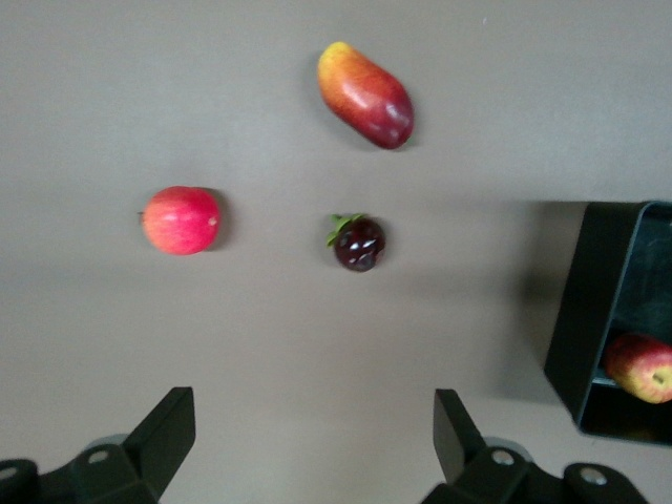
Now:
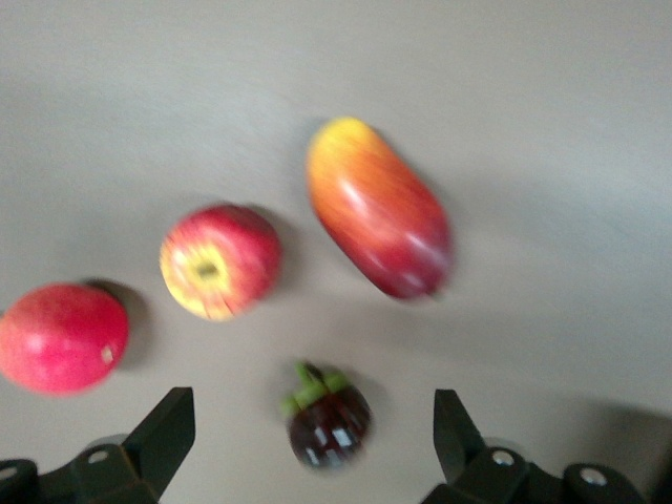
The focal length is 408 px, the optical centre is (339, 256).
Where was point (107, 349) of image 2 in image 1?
[212, 219]
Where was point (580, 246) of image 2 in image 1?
[495, 101]
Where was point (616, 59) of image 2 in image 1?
out of view
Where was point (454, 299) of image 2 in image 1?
[423, 153]
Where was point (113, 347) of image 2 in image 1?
[215, 219]
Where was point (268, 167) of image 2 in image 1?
[291, 89]
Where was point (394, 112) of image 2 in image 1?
[364, 39]
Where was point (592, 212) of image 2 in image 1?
[498, 78]
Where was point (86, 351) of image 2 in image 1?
[200, 219]
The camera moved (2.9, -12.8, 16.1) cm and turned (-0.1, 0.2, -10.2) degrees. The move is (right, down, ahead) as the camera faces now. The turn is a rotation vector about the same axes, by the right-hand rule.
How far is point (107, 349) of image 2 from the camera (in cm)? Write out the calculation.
In image 1: (212, 219)
Lens distortion: small
With the camera's turn undone = (212, 219) rotated by (0.1, -0.2, 10.2) degrees = (219, 196)
Disparity in y = 196 − 349 = -153 px
Pixels from centre = 196 − 256 = -60 px
Depth = (focal length × move down − pixels from centre × move ahead) / disparity = (408 × (-12.8) − (-60) × 16.1) / (-153) = (-5222.4 − (-966)) / (-153) = -4256.4 / (-153) = 27.8 cm
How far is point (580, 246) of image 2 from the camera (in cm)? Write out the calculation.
In image 1: (495, 101)
Lens distortion: small
With the camera's turn undone = (495, 101) rotated by (0.1, -0.2, 10.2) degrees = (518, 130)
Disparity in y = 130 − 246 = -116 px
Pixels from centre = 130 − 256 = -126 px
Depth = (focal length × move down − pixels from centre × move ahead) / disparity = (408 × (-12.8) − (-126) × 16.1) / (-116) = (-5222.4 − (-2028.6)) / (-116) = -3193.8 / (-116) = 27.5 cm
